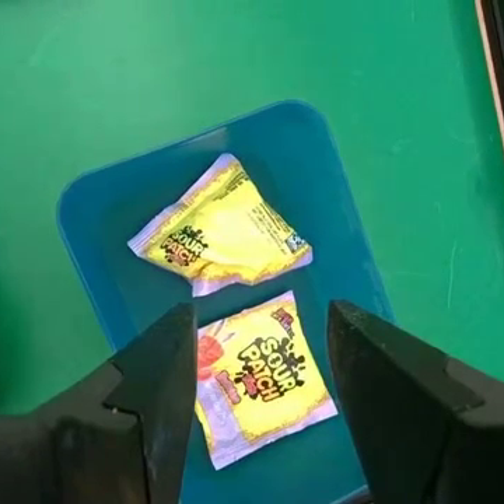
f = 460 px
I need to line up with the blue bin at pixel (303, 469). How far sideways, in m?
Probably 0.044 m right.
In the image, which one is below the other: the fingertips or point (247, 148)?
In the image, the fingertips are below point (247, 148).
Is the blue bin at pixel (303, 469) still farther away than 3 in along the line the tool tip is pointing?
Yes
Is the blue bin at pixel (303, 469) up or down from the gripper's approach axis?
Shift down.
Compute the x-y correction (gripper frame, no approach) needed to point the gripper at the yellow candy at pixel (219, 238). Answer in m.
Move 0.009 m left and 0.020 m down.
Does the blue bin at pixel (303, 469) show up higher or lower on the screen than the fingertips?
The blue bin at pixel (303, 469) is lower in the image.
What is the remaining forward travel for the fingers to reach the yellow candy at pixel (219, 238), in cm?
12.5 cm or so.
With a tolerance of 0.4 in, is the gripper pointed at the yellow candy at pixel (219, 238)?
No
